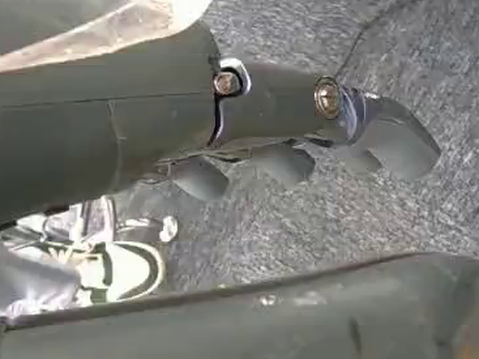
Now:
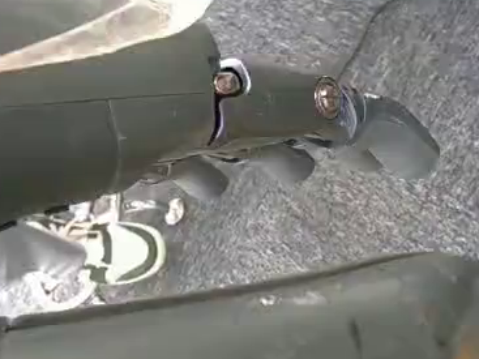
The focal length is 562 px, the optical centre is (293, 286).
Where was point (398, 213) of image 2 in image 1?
[391, 229]
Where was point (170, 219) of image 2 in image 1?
[164, 237]
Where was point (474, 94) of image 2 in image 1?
[462, 110]
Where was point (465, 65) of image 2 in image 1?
[453, 82]
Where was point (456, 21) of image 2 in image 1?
[442, 38]
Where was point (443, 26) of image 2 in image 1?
[430, 43]
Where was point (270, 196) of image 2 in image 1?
[263, 213]
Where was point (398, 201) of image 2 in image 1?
[390, 217]
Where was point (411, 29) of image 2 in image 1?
[399, 46]
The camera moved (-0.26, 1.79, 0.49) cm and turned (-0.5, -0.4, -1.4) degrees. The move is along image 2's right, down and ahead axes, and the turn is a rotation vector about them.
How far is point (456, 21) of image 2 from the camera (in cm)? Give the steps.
Same point in image 1: (442, 38)
Lens distortion: small
With the camera's turn undone = (442, 38) rotated by (0.5, 0.4, 1.4) degrees = (453, 35)
Shift in y = 35 - 21 = 14 px
Pixels from centre = 35 - 286 = -251 px
Depth = (focal length × move down - pixels from centre × move ahead) / shift = (562 × 1.79 - (-251) × 0.49) / 14 = (1005.98 - (-122.99)) / 14 = 1128.97 / 14 = 80.6 cm
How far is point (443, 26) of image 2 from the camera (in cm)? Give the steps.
Same point in image 1: (430, 43)
Lens distortion: small
With the camera's turn undone = (430, 43) rotated by (0.5, 0.4, 1.4) degrees = (441, 40)
Shift in y = 40 - 26 = 14 px
Pixels from centre = 40 - 286 = -246 px
Depth = (focal length × move down - pixels from centre × move ahead) / shift = (562 × 1.79 - (-246) × 0.49) / 14 = (1005.98 - (-120.54)) / 14 = 1126.52 / 14 = 80.5 cm
